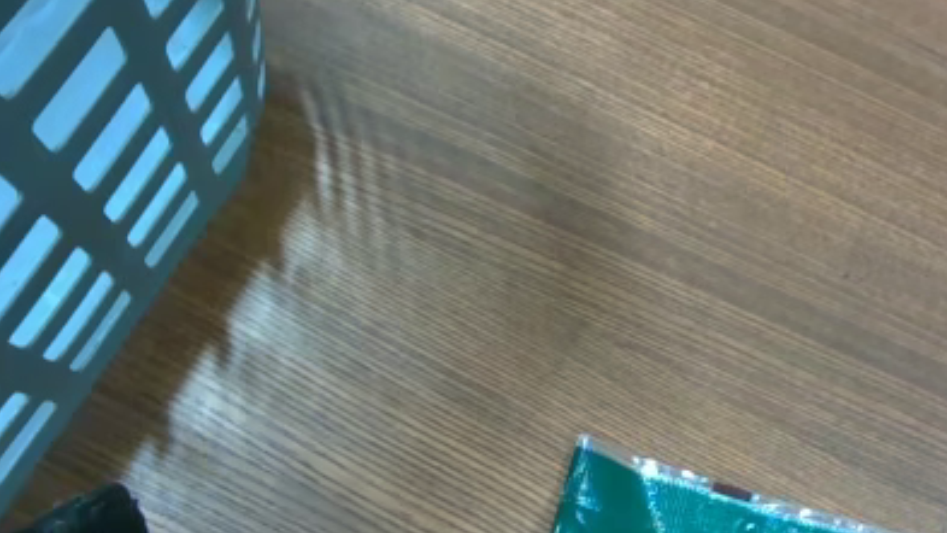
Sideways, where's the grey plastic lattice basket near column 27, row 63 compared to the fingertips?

Left: 0.099m.

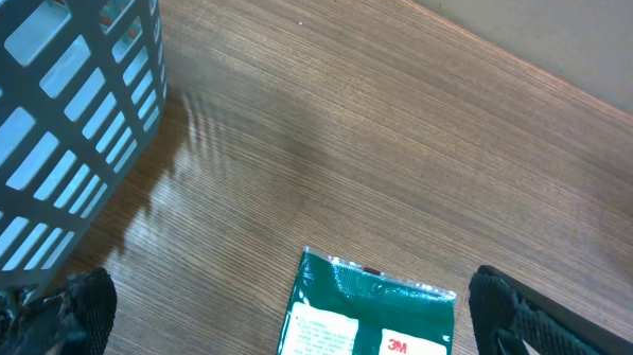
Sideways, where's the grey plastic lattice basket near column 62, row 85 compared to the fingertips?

Left: 0.098m.

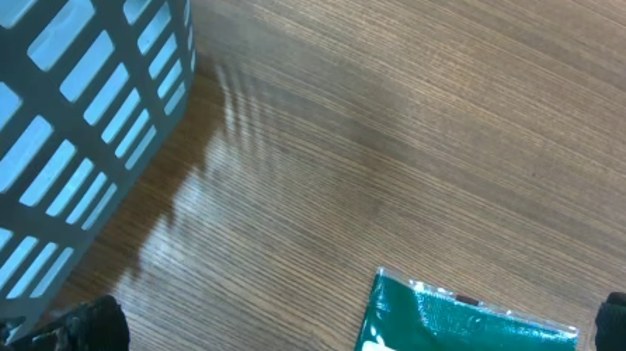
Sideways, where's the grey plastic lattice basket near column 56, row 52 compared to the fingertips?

Left: 0.099m.

